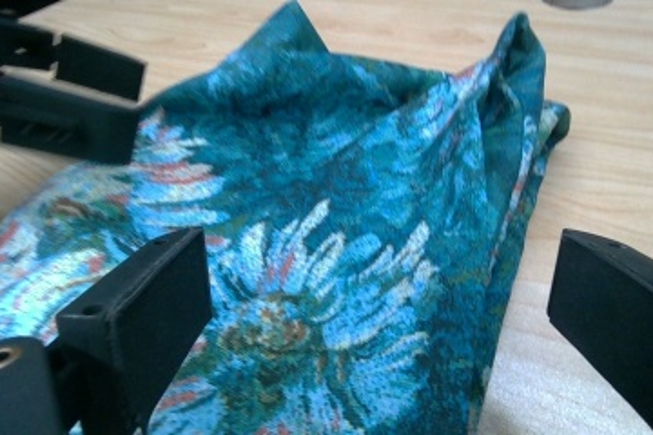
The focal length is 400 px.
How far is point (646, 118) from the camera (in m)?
0.198
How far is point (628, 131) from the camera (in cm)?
19.3
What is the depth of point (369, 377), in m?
0.101
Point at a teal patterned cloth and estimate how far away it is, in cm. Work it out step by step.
Location: (350, 167)
Opposite edges: (12, 214), (527, 222)
Size in the image = sqrt((527 - 12)**2 + (222 - 214)**2) = 515 px
Physical size ~ 19.7 cm
Depth = focal length * physical size / size in the image = 400 * 19.7 / 515 = 15.3 cm
